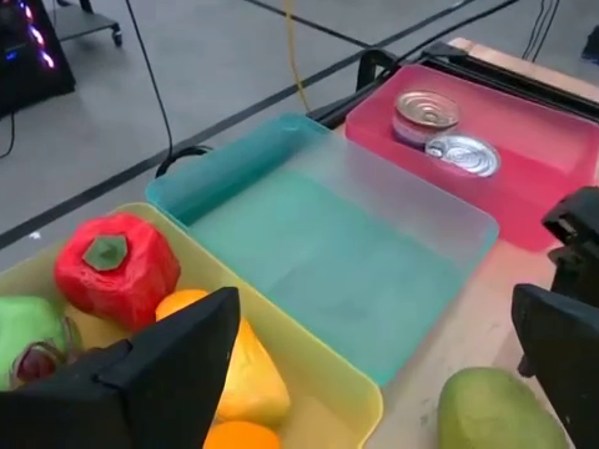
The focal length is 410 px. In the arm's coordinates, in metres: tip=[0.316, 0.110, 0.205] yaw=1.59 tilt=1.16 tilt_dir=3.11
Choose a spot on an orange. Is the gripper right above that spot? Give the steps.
Orange: pixel (248, 432)
Going straight down, the gripper lands: below the picture
Gap right in the picture: about -0.044 m
Gap up in the picture: about 0.021 m
Picture right, in the arm's axes = (cos(yaw), sin(yaw)) = (cos(1.59), sin(1.59)) = (-0.019, 1.000)
Picture up, in the arm's axes = (-sin(yaw), cos(yaw)) = (-1.000, -0.019)
Move = gap right * picture right + gap up * picture up = -0.044 * (-0.019, 1.000) + 0.021 * (-1.000, -0.019) = (-0.020, -0.044) m
Target = tip + move = (0.316, 0.110) + (-0.020, -0.044) = (0.296, 0.066) m
Distance to move = sqrt((-0.020)^2 + (-0.044)^2) = 0.048 m
Lined up (within 0.02 m)? 0.048 >= 0.02, so no
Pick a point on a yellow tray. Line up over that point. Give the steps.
Yellow tray: pixel (337, 399)
Going straight down, the gripper lands: below the picture
Gap right in the picture: about 0.010 m
Gap up in the picture: about 0.053 m
Picture right, in the arm's axes = (cos(yaw), sin(yaw)) = (cos(1.59), sin(1.59)) = (-0.019, 1.000)
Picture up, in the arm's axes = (-sin(yaw), cos(yaw)) = (-1.000, -0.019)
Move = gap right * picture right + gap up * picture up = 0.010 * (-0.019, 1.000) + 0.053 * (-1.000, -0.019) = (-0.053, 0.009) m
Target = tip + move = (0.316, 0.110) + (-0.053, 0.009) = (0.263, 0.119) m
Distance to move = sqrt((-0.053)^2 + 0.009^2) = 0.054 m
Already lined up (within 0.02 m)? 0.054 >= 0.02, so no
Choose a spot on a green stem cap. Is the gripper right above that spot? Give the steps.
Green stem cap: pixel (104, 256)
Going straight down, the gripper lands: below the picture
Gap right in the picture: about -0.155 m
Gap up in the picture: about 0.117 m
Picture right, in the arm's axes = (cos(yaw), sin(yaw)) = (cos(1.59), sin(1.59)) = (-0.019, 1.000)
Picture up, in the arm's axes = (-sin(yaw), cos(yaw)) = (-1.000, -0.019)
Move = gap right * picture right + gap up * picture up = -0.155 * (-0.019, 1.000) + 0.117 * (-1.000, -0.019) = (-0.114, -0.157) m
Target = tip + move = (0.316, 0.110) + (-0.114, -0.157) = (0.202, -0.047) m
Distance to move = sqrt((-0.114)^2 + (-0.157)^2) = 0.194 m
Lined up (within 0.02 m)? 0.194 >= 0.02, so no
